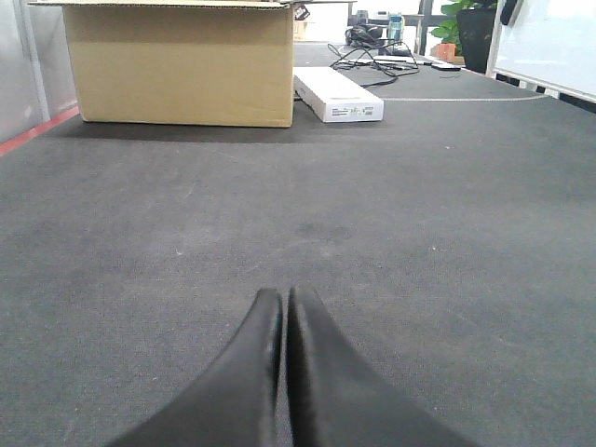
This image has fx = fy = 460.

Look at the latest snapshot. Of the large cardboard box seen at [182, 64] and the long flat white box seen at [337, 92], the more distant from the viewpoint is the long flat white box.
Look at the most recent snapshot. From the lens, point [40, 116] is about 106 cm away.
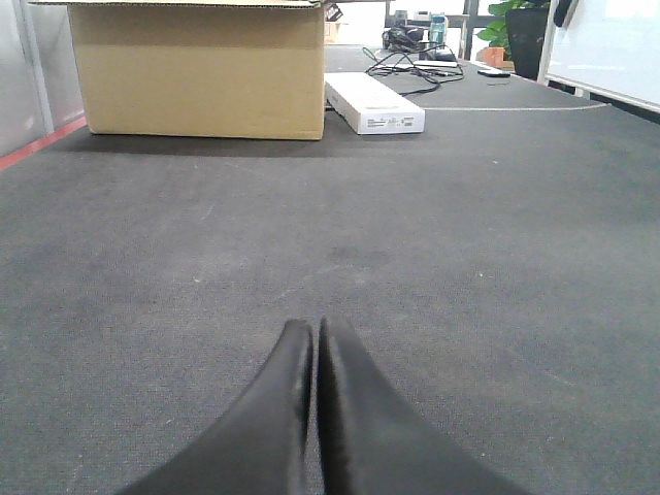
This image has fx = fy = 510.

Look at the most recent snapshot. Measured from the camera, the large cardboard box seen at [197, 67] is 94 cm away.
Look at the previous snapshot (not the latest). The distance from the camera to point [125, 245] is 51 cm.
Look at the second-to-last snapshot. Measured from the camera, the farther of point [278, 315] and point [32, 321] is point [32, 321].
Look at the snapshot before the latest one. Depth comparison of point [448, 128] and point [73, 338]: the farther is point [448, 128].
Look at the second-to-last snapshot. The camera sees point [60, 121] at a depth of 106 cm.
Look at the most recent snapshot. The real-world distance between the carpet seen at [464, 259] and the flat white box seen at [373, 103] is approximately 64 cm.
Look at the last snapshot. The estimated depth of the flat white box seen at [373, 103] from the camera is 111 cm.
